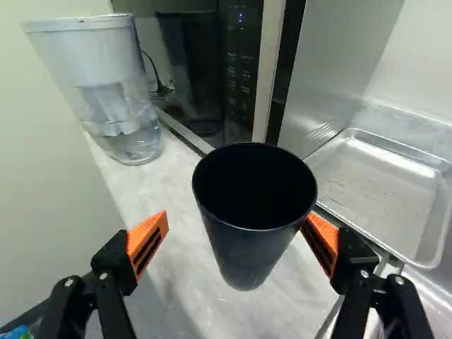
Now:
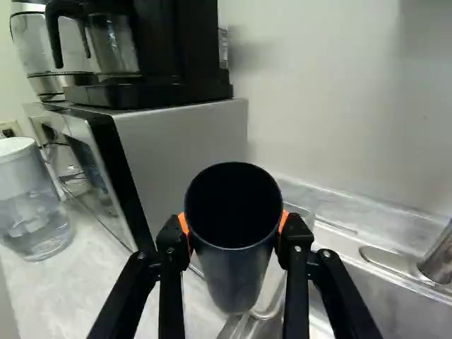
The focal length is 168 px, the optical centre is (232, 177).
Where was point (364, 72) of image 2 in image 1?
out of view
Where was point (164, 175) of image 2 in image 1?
[316, 56]
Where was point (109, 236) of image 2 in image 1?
[198, 153]
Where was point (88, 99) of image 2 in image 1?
out of view
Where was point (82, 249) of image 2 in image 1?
[174, 161]
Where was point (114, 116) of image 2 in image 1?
out of view
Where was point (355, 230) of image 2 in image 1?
out of view
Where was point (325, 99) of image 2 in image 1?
out of view
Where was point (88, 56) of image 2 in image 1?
out of view
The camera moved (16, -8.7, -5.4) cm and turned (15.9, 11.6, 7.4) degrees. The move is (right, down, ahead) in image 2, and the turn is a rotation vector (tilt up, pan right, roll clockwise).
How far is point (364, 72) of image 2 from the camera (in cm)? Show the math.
Match in image 1: out of view, so can't triangulate
Depth ≈ 35.4 cm
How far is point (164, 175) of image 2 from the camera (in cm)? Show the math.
Match in image 1: (316, 56)
Lens distortion: small
With the camera's turn undone = (316, 56) rotated by (-15.9, -11.6, -7.4) degrees = (258, 116)
Shift in x = 258 - 164 = 94 px
Pixels from centre = 258 - 232 = 26 px
Depth = (focal length * move right - pixels from centre * move ahead) / shift = (168 * 16 - 26 * (-5.4)) / 94 = (2688 - (-140.4)) / 94 = 2828.4 / 94 = 30.1 cm
